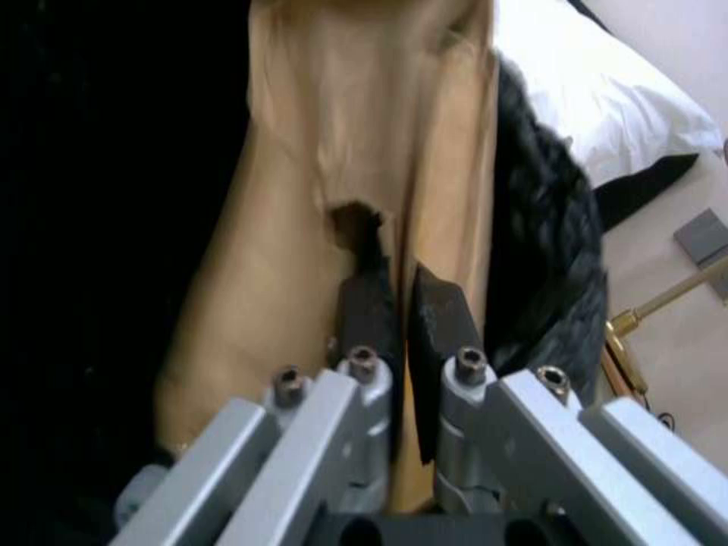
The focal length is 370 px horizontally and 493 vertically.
So is point column 694, row 203 further from the camera than 90 inches, would you say?
=> no
distance from camera to point column 624, row 76, in inches?
=> 38.3 inches
how far away is point column 296, row 229 from point column 657, row 290
Report lengths in inches.
=> 46.6 inches
How far from the camera would you say point column 263, row 204 is, in inches?
=> 5.9 inches
between point column 657, row 290 and point column 296, row 229 which is further from camera
=> point column 657, row 290
What is the Euclidean distance between point column 624, row 76 and point column 604, row 58, in inches?
=> 3.0 inches
What's the depth to point column 670, row 47, in inches?
=> 42.6 inches
Can you tell how far point column 604, row 58 is from the camera, in inches?
=> 40.0 inches
